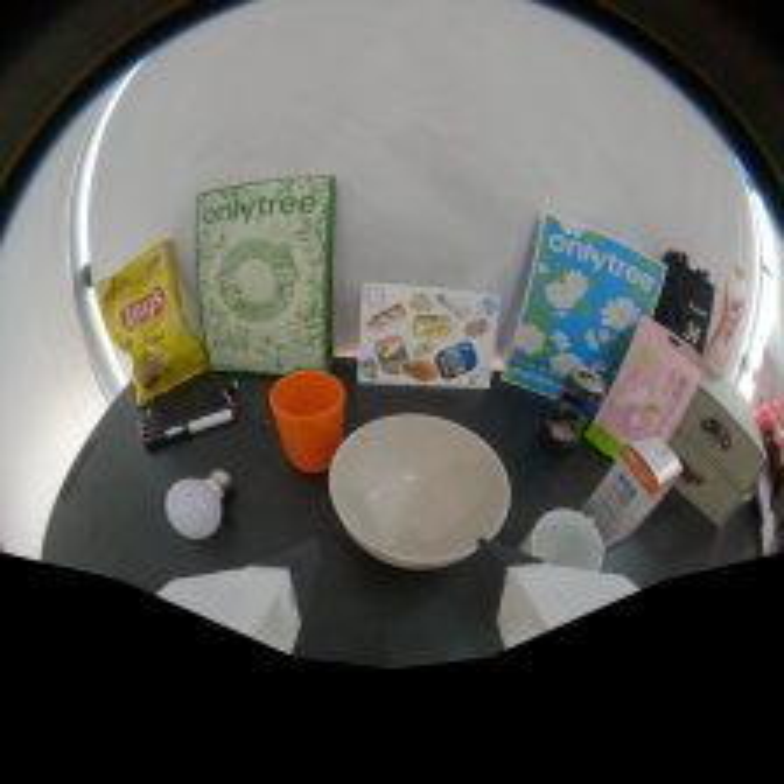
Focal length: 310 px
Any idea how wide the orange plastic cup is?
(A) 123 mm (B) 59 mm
B
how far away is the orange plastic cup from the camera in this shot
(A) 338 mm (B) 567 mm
A
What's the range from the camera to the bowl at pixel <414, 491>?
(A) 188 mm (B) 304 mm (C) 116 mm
B
